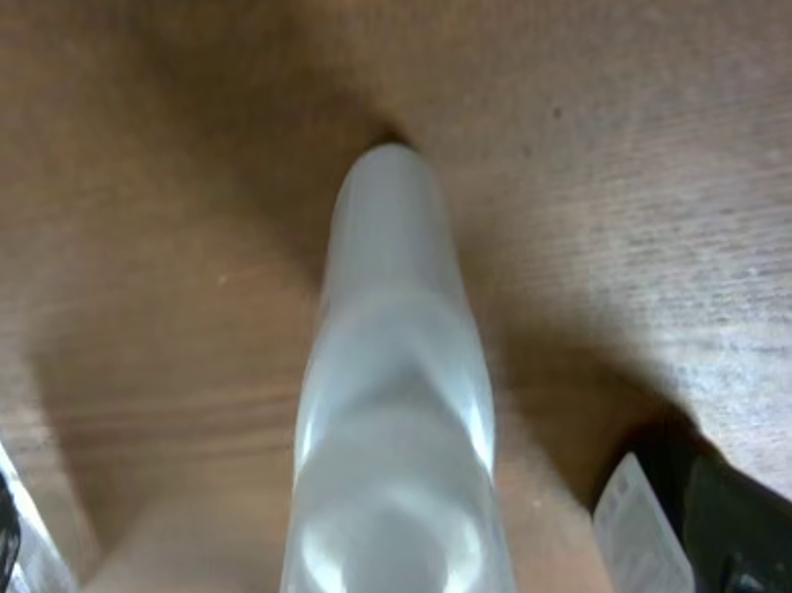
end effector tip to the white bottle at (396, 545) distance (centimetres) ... 1.5
